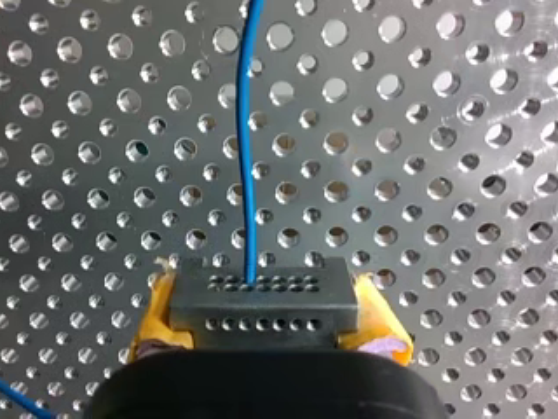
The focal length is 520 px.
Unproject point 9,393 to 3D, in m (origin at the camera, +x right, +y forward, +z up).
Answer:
(-0.135, 0.257, -0.093)

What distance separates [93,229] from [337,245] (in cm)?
10.6

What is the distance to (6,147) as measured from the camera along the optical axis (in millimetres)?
214

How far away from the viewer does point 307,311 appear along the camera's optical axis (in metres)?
0.120

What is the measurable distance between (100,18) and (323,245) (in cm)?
12.4

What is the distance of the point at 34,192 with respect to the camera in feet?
0.723

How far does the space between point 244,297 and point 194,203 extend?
10.6 centimetres

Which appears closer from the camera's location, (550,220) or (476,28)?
(476,28)

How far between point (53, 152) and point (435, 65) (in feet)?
0.504

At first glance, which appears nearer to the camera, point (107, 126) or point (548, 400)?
point (107, 126)

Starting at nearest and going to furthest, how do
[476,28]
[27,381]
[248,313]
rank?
1. [248,313]
2. [476,28]
3. [27,381]

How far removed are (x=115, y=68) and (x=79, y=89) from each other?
17mm

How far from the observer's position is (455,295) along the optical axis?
23.1 centimetres

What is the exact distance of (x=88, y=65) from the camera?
201 mm

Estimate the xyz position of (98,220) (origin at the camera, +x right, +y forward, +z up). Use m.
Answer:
(-0.078, 0.223, -0.005)

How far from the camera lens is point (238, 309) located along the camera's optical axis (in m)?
0.119

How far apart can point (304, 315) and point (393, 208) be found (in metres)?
0.107

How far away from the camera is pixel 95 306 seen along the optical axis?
23.9cm

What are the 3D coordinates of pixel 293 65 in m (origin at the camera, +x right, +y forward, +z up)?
(0.005, 0.197, 0.053)

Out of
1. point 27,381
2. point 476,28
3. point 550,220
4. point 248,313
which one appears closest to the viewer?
point 248,313

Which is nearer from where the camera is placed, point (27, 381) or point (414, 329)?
point (414, 329)

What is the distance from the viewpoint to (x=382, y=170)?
210mm

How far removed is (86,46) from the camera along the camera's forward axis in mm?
198
